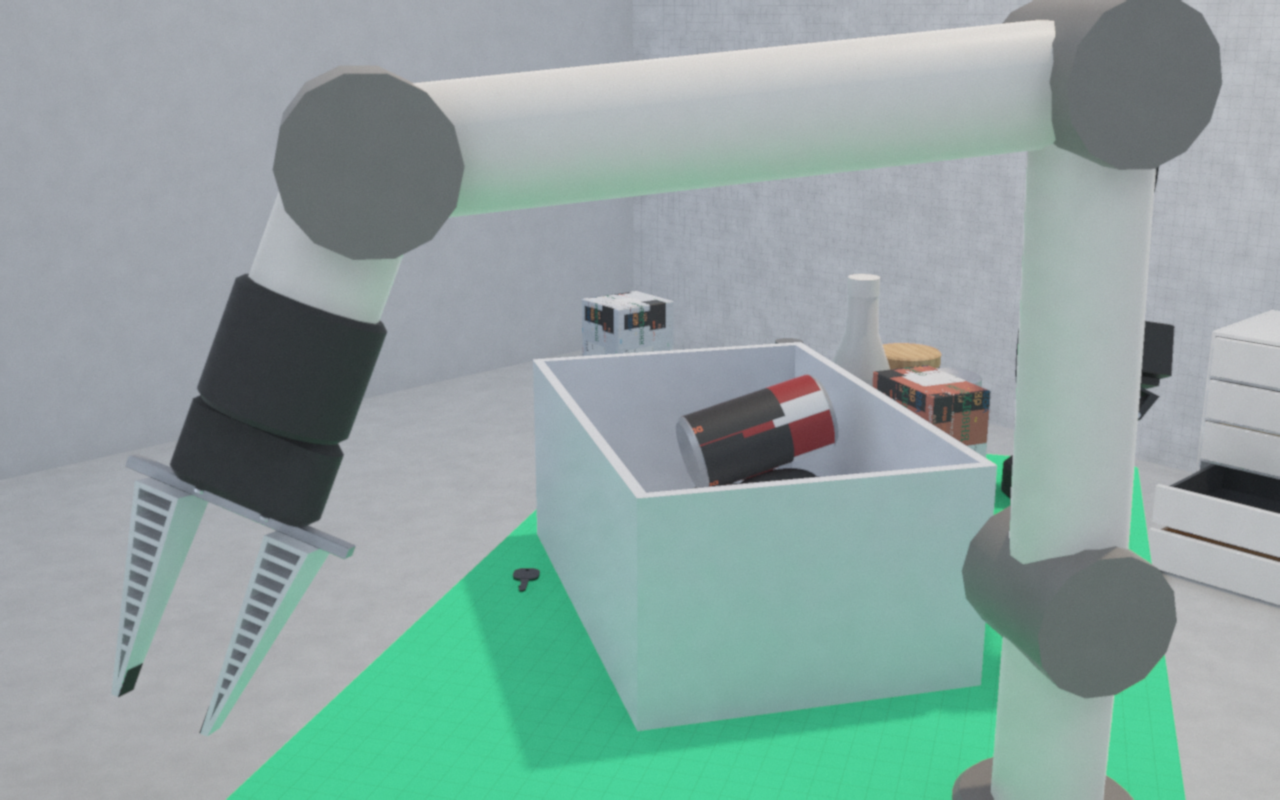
What's the distance from my viewpoint to the surface at [527, 177], in mm?
619
Is it the surface at [213, 776] or the can at [757, 432] that's closer to the camera?
can at [757, 432]
Find the depth of the key at [525, 577]. Give it in mm.
1185
